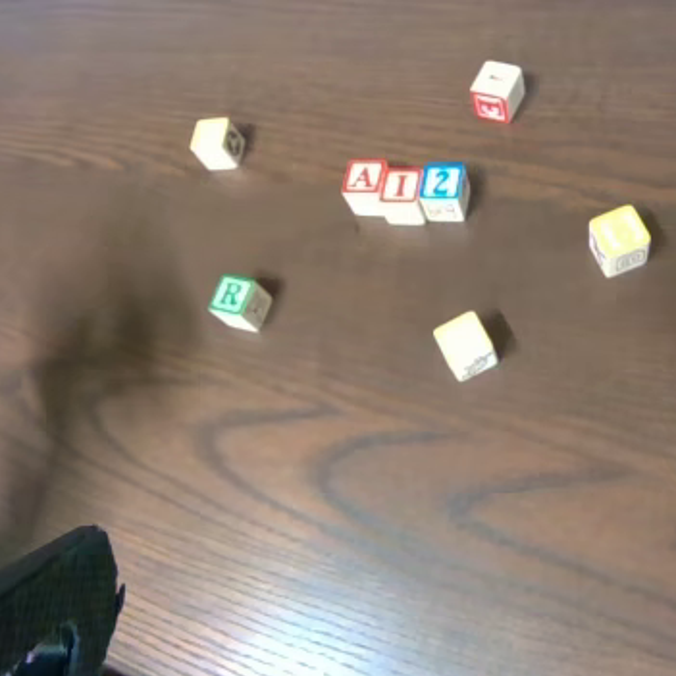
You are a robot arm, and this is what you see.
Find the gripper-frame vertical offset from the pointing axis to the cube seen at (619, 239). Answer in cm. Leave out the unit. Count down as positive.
3.3
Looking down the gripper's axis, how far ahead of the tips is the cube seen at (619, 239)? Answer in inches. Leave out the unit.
12.5
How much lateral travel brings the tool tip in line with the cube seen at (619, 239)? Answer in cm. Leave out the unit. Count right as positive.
13.0
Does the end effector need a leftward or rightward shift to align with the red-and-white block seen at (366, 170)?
left
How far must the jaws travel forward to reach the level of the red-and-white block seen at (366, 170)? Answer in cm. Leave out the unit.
40.7
